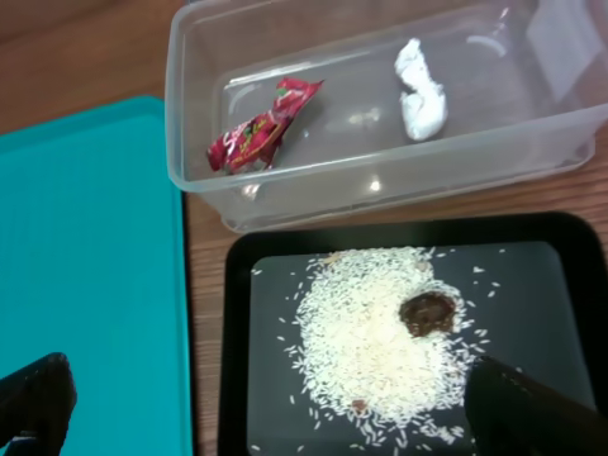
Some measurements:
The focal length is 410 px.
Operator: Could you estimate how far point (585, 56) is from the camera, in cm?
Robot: Approx. 31.0 cm
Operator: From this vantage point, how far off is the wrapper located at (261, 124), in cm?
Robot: Approx. 36.1 cm
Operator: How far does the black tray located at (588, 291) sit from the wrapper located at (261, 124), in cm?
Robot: Approx. 28.1 cm
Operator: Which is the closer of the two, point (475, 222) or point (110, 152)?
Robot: Point (475, 222)
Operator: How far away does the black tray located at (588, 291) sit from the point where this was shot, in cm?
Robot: Approx. 31.0 cm
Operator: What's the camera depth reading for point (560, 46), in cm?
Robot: Approx. 33.5 cm
